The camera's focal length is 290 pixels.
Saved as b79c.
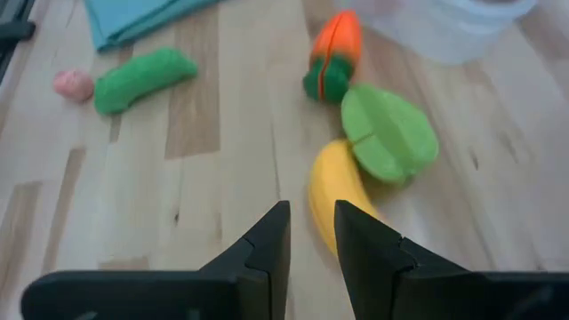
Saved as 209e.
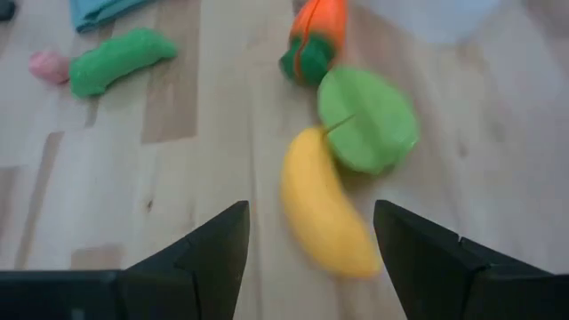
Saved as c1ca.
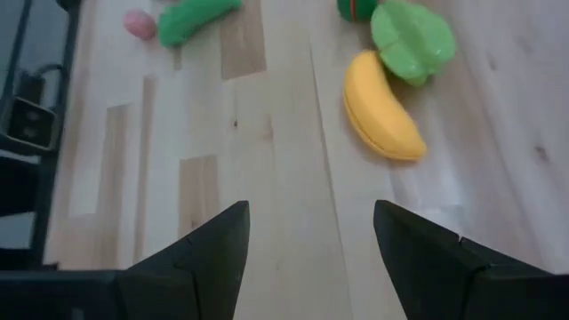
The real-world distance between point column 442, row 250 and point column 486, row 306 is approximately 14 mm.
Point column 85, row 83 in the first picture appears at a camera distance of 262 mm.
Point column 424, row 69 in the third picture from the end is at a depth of 239 mm.
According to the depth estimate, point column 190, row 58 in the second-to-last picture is 251 mm from the camera.
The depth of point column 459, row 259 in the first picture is 175 mm.
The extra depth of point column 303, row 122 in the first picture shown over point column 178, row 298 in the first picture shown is 195 mm.
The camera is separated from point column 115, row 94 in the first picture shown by 242 mm.
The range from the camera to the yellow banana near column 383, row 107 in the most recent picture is 204 mm.
